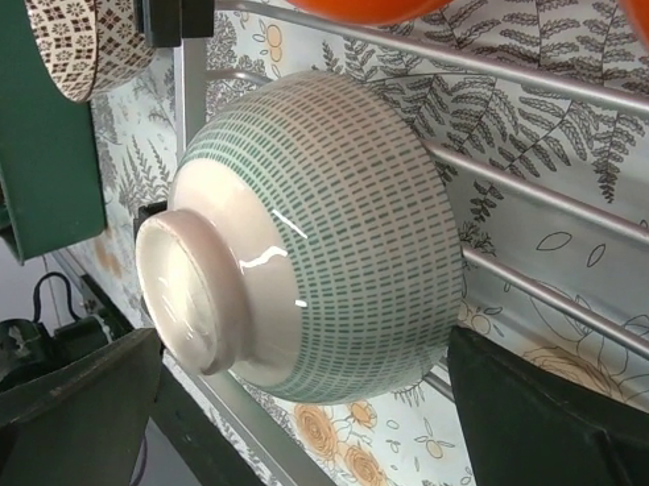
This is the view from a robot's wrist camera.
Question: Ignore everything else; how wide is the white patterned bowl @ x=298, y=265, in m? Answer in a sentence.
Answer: The breadth of the white patterned bowl @ x=298, y=265 is about 0.093 meters.

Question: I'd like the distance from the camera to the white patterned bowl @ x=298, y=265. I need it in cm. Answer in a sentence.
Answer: The estimated depth of the white patterned bowl @ x=298, y=265 from the camera is 12.6 centimeters.

